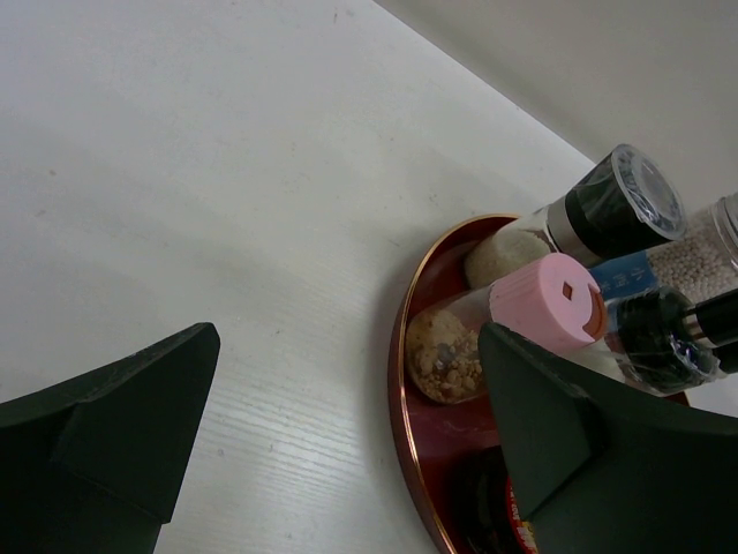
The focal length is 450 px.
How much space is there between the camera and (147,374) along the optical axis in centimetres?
10.4

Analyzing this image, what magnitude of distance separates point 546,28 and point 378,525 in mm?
496

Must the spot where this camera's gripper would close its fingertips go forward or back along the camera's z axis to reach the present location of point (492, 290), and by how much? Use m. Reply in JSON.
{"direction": "forward", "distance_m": 0.081}

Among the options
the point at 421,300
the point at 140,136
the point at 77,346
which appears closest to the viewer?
the point at 77,346

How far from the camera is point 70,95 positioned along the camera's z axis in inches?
9.79

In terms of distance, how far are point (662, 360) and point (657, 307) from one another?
0.094ft

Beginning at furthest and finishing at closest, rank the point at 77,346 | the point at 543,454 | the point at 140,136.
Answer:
the point at 140,136 → the point at 77,346 → the point at 543,454

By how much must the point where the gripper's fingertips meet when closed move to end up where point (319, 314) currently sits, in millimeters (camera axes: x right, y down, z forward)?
(-20, 2, 122)

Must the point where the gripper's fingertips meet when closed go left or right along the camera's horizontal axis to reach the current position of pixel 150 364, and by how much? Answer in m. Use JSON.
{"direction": "left", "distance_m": 0.045}

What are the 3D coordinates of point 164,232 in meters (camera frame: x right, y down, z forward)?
(-0.107, -0.028, 0.244)

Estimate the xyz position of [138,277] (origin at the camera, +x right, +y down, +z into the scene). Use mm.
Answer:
(-113, -3, 228)

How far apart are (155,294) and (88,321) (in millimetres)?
32

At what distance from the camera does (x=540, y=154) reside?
49.0 cm

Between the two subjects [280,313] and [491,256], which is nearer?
[280,313]

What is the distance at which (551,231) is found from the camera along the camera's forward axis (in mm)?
280

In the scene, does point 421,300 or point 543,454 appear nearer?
point 543,454

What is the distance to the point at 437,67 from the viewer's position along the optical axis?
0.457 metres

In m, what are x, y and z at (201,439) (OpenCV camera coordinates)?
(-0.076, 0.074, 0.212)

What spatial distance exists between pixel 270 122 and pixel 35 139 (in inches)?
5.50

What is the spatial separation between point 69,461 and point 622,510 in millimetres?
91

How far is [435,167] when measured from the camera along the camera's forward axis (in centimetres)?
38.6

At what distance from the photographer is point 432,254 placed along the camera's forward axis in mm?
306

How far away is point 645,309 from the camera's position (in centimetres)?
24.7

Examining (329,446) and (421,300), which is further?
(421,300)

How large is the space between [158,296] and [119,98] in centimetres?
12.7

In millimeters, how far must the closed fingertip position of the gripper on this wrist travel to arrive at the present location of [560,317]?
109

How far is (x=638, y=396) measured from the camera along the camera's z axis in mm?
83
